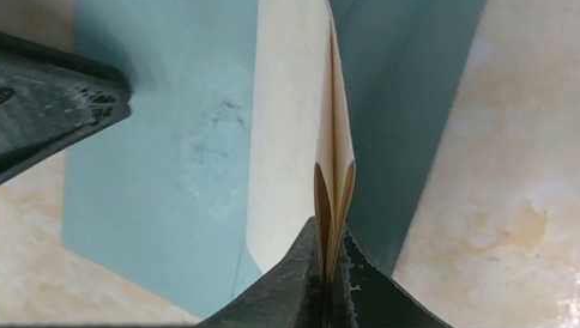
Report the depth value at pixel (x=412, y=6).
~14.4cm

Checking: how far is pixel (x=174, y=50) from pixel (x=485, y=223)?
~12.4cm

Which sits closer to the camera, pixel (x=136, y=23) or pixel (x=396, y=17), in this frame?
Pixel (x=396, y=17)

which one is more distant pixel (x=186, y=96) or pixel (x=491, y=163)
Pixel (x=186, y=96)

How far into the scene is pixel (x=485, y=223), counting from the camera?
~17.6cm

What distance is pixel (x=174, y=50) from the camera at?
~18.4cm

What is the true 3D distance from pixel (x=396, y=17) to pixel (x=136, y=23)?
~9.1cm

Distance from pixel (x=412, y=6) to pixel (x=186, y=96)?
~9.0cm

